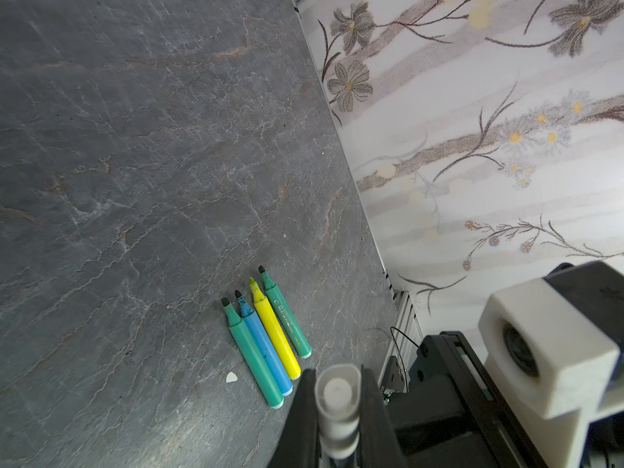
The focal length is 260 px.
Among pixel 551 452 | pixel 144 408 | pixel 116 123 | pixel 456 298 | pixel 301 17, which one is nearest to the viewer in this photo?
pixel 551 452

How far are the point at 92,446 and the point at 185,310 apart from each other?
89 millimetres

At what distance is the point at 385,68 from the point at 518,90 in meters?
0.264

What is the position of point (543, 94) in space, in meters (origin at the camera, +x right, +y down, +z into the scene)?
(0.429, -0.241, 0.436)

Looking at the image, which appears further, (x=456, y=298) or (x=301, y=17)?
(x=456, y=298)

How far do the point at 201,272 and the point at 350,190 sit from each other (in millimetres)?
366

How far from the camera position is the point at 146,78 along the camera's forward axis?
251 millimetres

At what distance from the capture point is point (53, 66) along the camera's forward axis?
20.1 cm

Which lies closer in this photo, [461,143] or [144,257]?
[144,257]

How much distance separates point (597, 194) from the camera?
445mm

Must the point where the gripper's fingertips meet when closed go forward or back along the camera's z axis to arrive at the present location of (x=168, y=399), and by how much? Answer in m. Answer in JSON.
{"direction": "forward", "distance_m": 0.118}

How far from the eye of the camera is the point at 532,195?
19.50 inches

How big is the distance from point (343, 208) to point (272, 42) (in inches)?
11.23

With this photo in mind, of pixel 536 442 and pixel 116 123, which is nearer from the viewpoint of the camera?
pixel 536 442

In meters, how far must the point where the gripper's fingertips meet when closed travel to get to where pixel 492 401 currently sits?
0.093

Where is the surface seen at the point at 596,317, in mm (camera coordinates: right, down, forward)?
(89, 25, 73)

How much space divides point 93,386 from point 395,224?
60.6 centimetres

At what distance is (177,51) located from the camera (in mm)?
282

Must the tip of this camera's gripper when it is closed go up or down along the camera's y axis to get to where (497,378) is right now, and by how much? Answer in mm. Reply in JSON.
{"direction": "down", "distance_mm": 21}

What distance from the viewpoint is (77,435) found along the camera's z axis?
0.566 feet

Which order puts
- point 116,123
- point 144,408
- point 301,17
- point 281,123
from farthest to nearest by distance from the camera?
point 301,17, point 281,123, point 116,123, point 144,408

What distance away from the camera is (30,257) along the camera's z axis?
17.3 centimetres

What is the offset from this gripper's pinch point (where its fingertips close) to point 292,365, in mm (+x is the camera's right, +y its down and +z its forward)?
(-29, 87, 203)

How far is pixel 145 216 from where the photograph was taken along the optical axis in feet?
0.743

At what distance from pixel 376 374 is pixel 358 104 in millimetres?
544

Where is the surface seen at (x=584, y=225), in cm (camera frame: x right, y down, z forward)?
(55.0, -1.6, 47.0)

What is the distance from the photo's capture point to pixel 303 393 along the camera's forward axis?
0.079 meters
